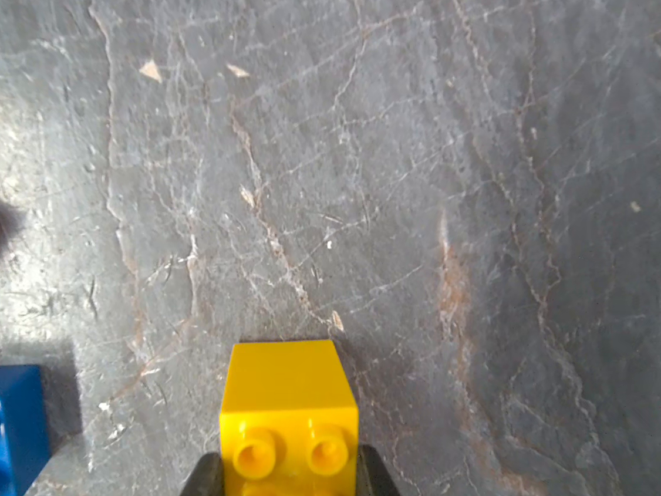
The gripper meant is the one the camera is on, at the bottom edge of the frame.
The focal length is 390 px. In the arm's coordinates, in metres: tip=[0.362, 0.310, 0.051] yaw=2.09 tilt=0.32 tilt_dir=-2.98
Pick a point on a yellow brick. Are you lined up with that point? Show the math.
Yellow brick: at (287, 418)
Spot straight below the gripper: (287, 486)
Gap right in the picture: about 0.000 m
Gap up in the picture: about 0.017 m
Picture right, in the arm's axes = (cos(yaw), sin(yaw)) = (cos(2.09), sin(2.09)) = (-0.496, 0.868)
Picture up, in the arm's axes = (-sin(yaw), cos(yaw)) = (-0.868, -0.496)
Move = gap right * picture right + gap up * picture up = 0.000 * (-0.496, 0.868) + 0.017 * (-0.868, -0.496) = (-0.015, -0.008) m
Goal = tip + move = (0.362, 0.310) + (-0.015, -0.008) = (0.347, 0.302) m
Length of the move = sqrt((-0.015)^2 + (-0.008)^2) = 0.017 m
Lined up (within 0.02 m)? 0.017 < 0.02, so yes
